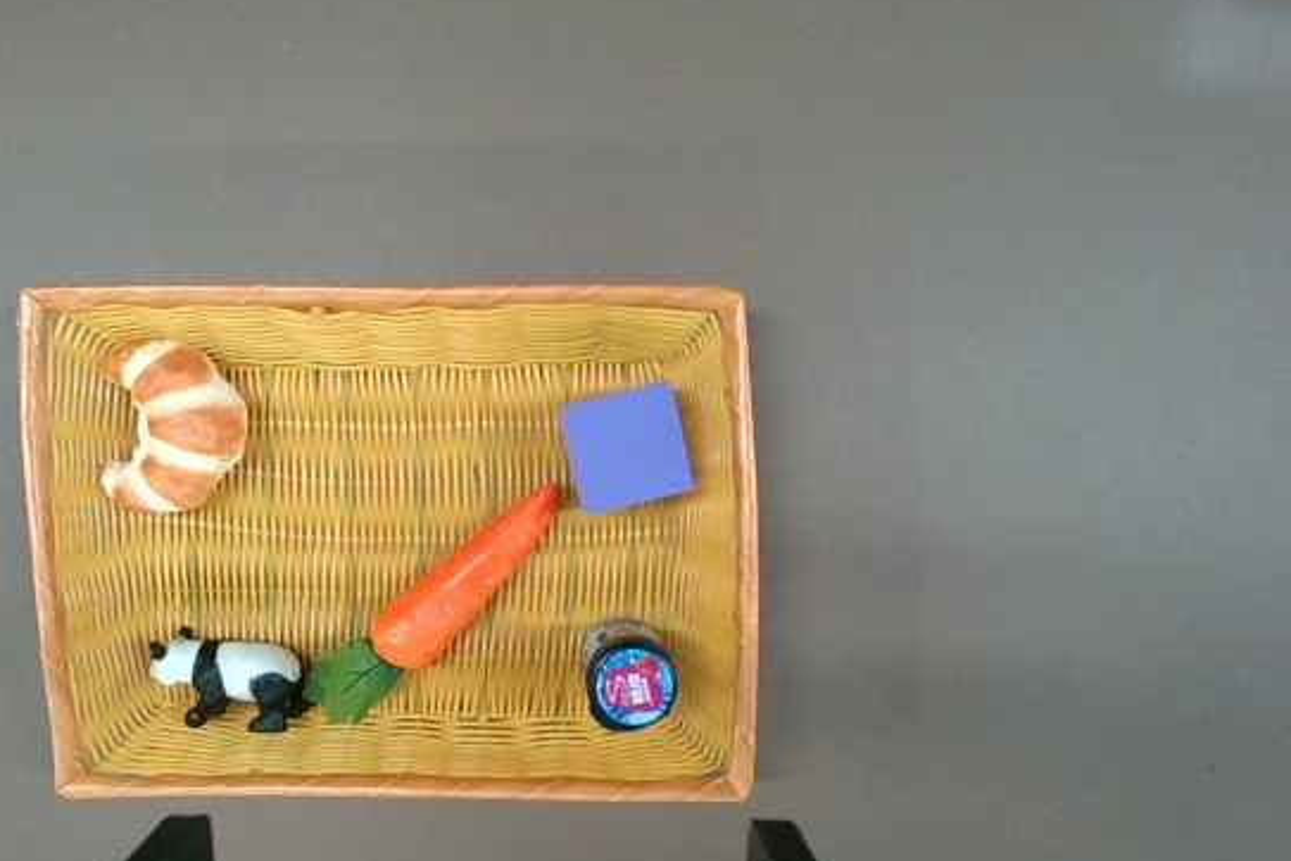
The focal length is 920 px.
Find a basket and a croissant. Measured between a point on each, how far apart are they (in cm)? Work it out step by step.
Basket: pixel (400, 403), depth ≈ 56.0 cm
Croissant: pixel (193, 422), depth ≈ 51.1 cm
Offset in the image plane ≈ 10.9 cm
Depth offset = 56.0 − 51.1 = 4.9 cm
Total distance = √(offset in the image plane² + depth offset²) = √(10.9² + 4.9²) = 12.0 cm
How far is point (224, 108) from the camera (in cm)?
54.9
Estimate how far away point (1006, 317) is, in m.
0.556
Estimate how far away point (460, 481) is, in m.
0.563
